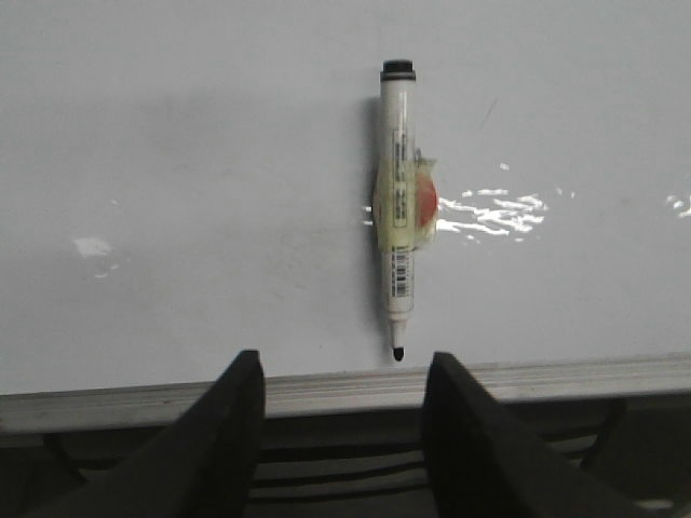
Operator: What's the straight-line gap from fingertip to the whiteboard at [188, 142] (cm)?
Robot: 17.1 cm
